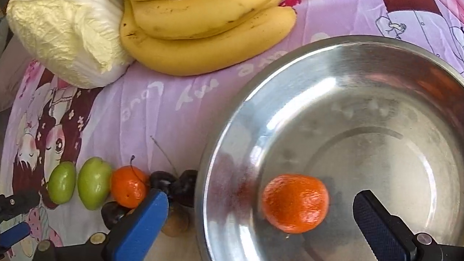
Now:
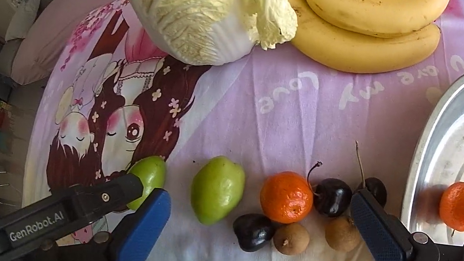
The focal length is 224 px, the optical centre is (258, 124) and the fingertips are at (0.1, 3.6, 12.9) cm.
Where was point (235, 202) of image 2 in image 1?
[103, 191]
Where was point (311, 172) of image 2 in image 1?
[151, 166]
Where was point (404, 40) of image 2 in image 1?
[234, 33]
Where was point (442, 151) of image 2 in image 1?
[278, 141]
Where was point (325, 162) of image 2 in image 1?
[160, 157]
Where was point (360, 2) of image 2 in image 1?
[169, 13]
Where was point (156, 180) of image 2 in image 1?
[68, 179]
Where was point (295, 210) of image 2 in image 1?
[128, 196]
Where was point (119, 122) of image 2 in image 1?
[52, 138]
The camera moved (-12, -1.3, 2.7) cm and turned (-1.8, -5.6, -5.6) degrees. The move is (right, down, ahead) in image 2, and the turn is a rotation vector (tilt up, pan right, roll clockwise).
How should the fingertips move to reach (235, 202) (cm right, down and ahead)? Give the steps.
Same point in image 1: (103, 191)
Lens distortion: too large to triangulate
Depth by eye ≈ 15.6 cm
Right of the camera ≈ -1.7 cm
Down from the camera ≈ 5.7 cm
From the fingertips = (right, down, depth) − fingertips = (-1.7, 5.7, 15.6) − (0.1, 3.6, 12.9) = (-1.8, 2.1, 2.7) cm
Would the fingertips close on that exact spot? no
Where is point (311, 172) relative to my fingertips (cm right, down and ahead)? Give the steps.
Same point in image 1: (151, 166)
Lens distortion: too large to triangulate
Depth by eye ≈ 16.3 cm
Right of the camera ≈ 4.0 cm
Down from the camera ≈ 3.6 cm
From the fingertips = (right, down, depth) − fingertips = (4.0, 3.6, 16.3) − (0.1, 3.6, 12.9) = (3.9, 0.0, 3.4) cm
Would the fingertips close on that exact spot? no
